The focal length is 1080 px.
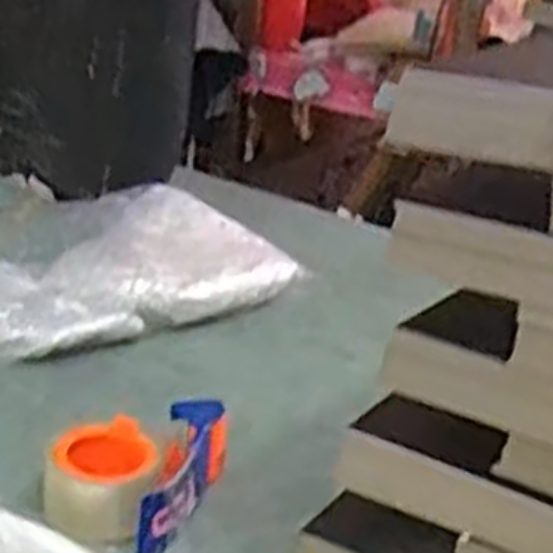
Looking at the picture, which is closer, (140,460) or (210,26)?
(140,460)

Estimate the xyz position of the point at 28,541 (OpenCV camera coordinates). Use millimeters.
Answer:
(-175, 188, 753)

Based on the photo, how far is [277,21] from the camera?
8.822 feet

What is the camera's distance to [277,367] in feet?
3.480

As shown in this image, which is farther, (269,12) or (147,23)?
(269,12)

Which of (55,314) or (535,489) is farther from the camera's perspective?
(55,314)

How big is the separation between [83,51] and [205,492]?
0.806m

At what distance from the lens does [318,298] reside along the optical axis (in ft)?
3.998

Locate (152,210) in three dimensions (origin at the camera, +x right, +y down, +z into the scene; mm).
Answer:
(-150, -80, 1298)

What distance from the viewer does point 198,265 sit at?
116.6 cm

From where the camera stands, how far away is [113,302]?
1068 millimetres

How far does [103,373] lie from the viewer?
1.019m

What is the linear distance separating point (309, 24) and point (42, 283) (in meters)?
1.800

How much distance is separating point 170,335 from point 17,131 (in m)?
0.564

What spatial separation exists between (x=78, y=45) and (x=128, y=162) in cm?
17.5

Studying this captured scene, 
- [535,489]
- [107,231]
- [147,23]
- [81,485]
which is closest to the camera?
[535,489]

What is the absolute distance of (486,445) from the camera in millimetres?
605

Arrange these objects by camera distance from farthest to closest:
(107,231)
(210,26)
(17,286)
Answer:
(210,26)
(107,231)
(17,286)

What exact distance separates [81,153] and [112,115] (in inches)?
2.66

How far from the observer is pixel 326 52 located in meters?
2.691

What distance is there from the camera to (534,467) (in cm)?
59.7

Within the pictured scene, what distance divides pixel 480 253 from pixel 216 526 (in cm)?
36.0

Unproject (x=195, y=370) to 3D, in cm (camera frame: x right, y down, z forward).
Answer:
(-7.8, 9.1, 104.2)
